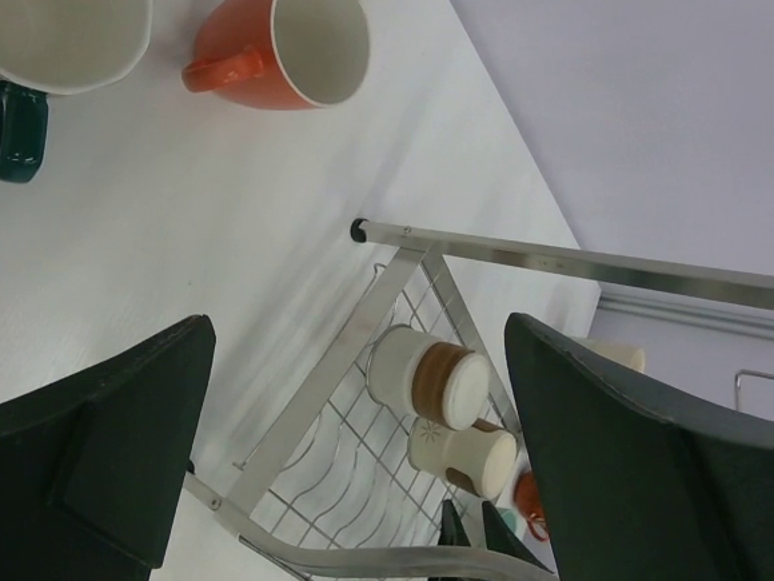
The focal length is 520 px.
Q1. Which one's closer to my fingers, the white cup @ (434, 379) or the mug @ (262, 34)? Answer in a sentence.
A1. When the white cup @ (434, 379) and the mug @ (262, 34) are compared by distance to the fingertips, the closer is the mug.

